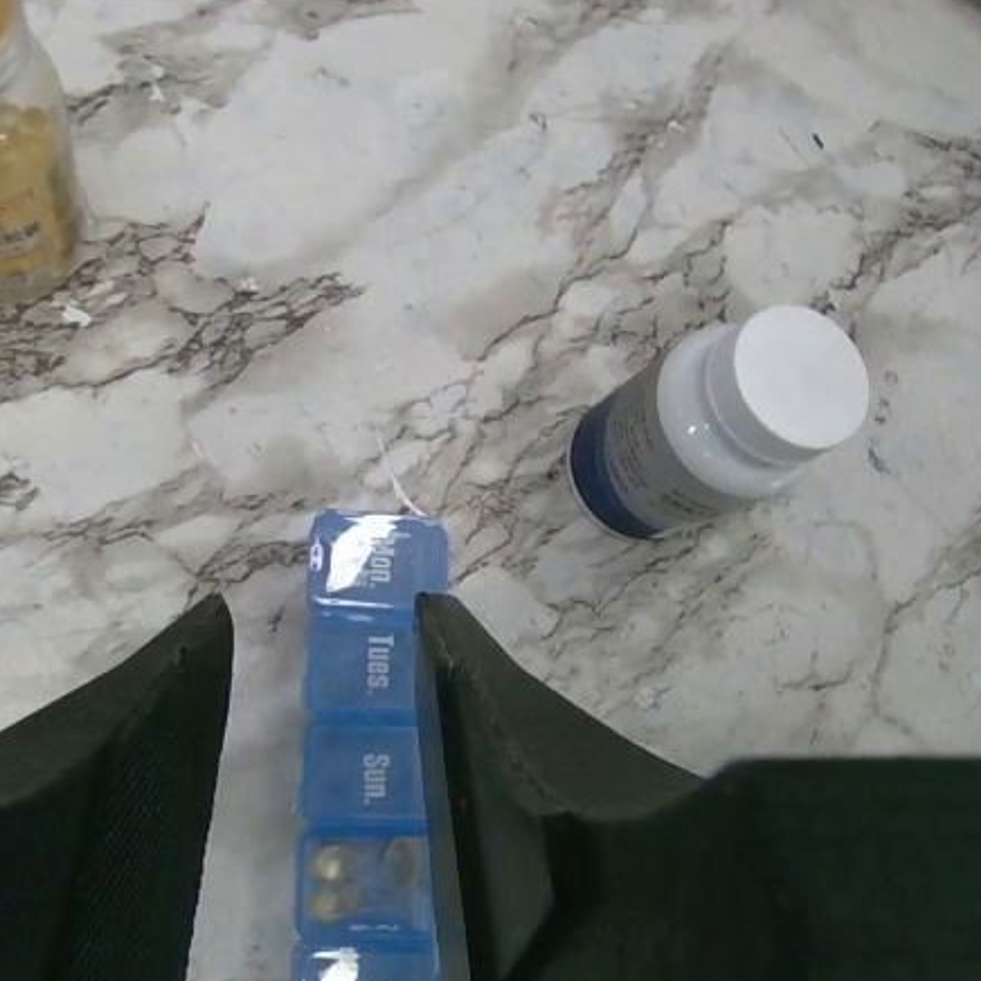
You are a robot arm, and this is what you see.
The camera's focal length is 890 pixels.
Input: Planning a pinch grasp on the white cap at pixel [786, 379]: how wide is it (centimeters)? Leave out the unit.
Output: 4.0
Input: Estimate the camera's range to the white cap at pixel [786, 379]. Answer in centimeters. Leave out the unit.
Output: 21.6
